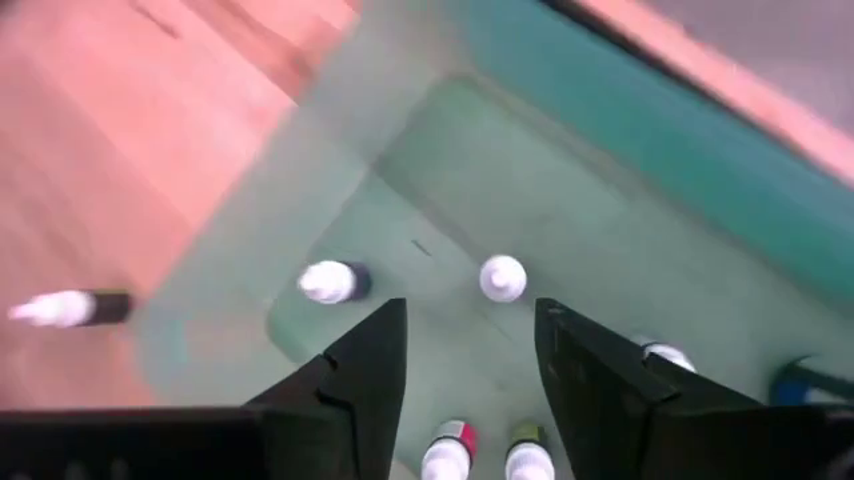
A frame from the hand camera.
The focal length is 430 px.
Q1. In the camera's image, would moving the bottle at [334, 282] straight to the right head it toward the white cap at [502, 274]?
A1. Yes

Q2. To pass between the bottle at [334, 282] and the white cap at [502, 274] without going around either, which side of the white cap at [502, 274] should the fingers skim past, left or right?
A2. Left

